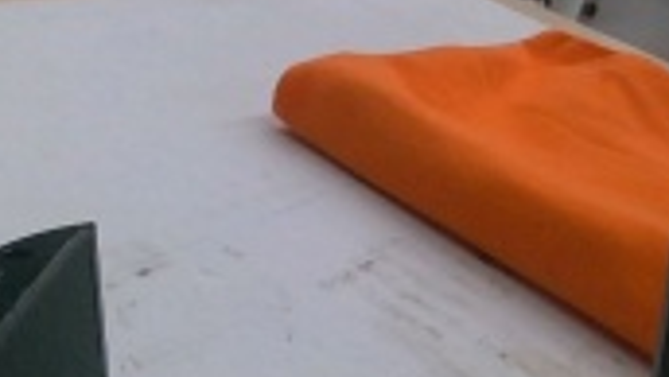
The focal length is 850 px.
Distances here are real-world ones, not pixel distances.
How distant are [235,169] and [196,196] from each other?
1.09 inches

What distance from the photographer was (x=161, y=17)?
1.459 ft

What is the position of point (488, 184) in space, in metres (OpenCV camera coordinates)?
(0.054, -0.001, 0.302)

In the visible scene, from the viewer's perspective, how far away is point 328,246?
0.29m

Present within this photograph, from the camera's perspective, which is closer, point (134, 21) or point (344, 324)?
point (344, 324)

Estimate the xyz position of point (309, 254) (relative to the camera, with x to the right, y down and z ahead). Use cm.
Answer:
(-0.9, 2.2, 28.3)

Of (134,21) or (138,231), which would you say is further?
(134,21)

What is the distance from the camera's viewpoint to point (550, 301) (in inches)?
11.60

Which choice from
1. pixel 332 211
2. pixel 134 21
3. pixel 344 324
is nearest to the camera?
pixel 344 324

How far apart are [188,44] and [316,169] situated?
0.396ft

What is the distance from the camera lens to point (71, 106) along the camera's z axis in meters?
0.33

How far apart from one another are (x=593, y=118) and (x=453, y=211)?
148 mm

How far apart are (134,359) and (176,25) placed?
10.06 inches

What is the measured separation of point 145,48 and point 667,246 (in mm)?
250

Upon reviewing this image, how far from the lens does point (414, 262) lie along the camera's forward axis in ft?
0.97

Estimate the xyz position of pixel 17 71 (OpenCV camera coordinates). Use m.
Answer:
(-0.131, -0.048, 0.350)

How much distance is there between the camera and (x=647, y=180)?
1.236 ft

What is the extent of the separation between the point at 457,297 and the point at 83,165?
0.455 feet

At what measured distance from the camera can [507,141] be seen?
1.279ft

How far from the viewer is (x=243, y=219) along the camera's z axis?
0.29m

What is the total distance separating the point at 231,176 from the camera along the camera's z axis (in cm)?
31.7

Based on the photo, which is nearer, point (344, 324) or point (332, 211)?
point (344, 324)

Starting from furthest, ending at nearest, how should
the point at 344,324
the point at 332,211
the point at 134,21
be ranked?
1. the point at 134,21
2. the point at 332,211
3. the point at 344,324
